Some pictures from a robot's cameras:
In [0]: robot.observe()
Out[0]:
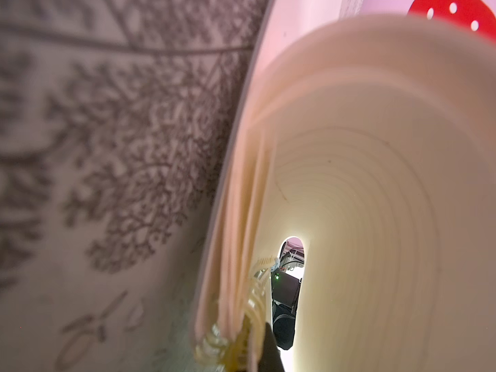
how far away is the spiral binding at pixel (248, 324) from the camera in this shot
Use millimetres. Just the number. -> 69
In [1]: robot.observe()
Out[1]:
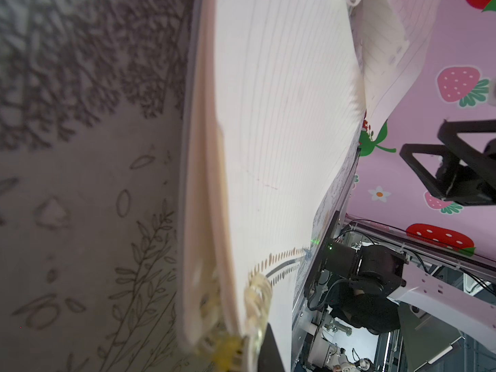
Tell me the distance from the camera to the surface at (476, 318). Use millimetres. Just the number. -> 361
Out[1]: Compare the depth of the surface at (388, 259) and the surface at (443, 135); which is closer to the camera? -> surface at (443, 135)
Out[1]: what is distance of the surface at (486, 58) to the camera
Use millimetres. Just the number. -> 387
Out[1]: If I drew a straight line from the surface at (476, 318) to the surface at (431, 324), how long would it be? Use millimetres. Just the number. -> 386
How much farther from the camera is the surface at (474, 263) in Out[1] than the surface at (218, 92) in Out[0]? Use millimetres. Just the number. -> 549
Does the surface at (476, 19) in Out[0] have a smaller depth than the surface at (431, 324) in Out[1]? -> yes
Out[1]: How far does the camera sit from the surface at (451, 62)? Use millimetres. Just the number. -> 415
